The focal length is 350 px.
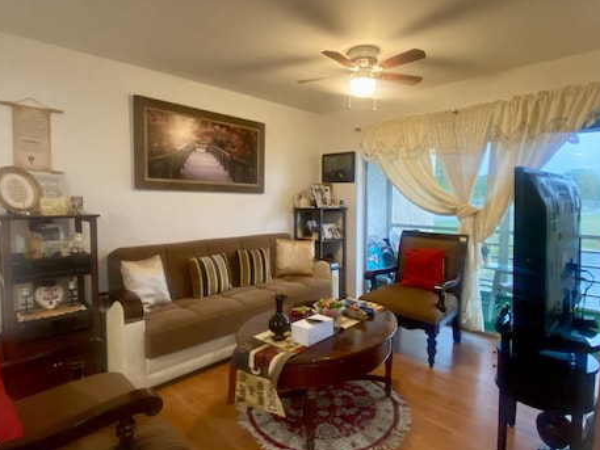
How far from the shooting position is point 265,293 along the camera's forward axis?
10.6ft

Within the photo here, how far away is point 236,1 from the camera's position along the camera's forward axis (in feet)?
6.57

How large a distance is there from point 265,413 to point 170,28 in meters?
2.57

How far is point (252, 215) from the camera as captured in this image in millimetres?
4042

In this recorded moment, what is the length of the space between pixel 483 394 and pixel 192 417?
1.92 metres

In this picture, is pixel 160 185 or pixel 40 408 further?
pixel 160 185

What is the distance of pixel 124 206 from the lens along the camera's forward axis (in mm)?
3037

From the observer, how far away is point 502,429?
6.13 feet

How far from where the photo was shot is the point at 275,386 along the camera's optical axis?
182 centimetres

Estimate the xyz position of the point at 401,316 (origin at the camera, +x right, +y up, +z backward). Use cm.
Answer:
(83, -75, -293)

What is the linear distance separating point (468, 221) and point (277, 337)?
2.32 metres

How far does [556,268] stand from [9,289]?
3.03m

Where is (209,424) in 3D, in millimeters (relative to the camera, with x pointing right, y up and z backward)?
(-537, -1177, -2127)

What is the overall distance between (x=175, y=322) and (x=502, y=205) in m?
2.92

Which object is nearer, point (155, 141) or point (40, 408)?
point (40, 408)

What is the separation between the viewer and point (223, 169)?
3687 millimetres

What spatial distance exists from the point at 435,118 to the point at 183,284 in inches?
116

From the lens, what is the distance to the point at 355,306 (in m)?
2.51

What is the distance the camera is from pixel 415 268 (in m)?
3.40

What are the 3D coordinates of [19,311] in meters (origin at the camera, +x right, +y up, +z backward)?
(-1.87, -0.57, -2.37)

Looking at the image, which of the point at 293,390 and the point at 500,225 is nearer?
the point at 293,390

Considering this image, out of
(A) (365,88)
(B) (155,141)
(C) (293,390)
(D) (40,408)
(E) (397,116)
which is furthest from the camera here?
(E) (397,116)

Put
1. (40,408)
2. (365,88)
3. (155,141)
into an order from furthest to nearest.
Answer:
1. (155,141)
2. (365,88)
3. (40,408)
